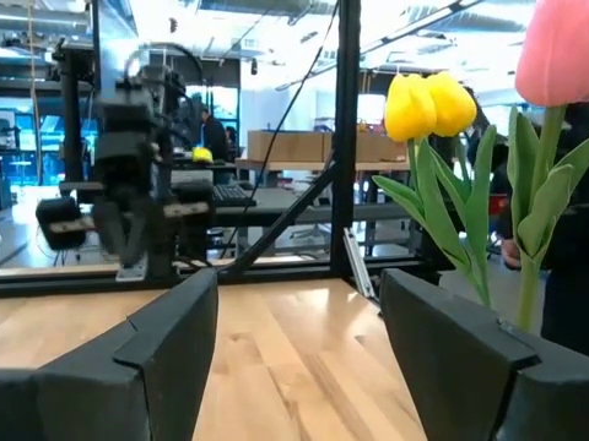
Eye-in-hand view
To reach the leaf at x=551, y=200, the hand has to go right.
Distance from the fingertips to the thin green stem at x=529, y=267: 191 mm.
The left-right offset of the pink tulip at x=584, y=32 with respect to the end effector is 115 mm right.
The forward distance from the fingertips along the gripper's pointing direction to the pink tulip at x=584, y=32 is 75 mm.
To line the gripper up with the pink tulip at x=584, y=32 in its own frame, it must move 74 mm up.
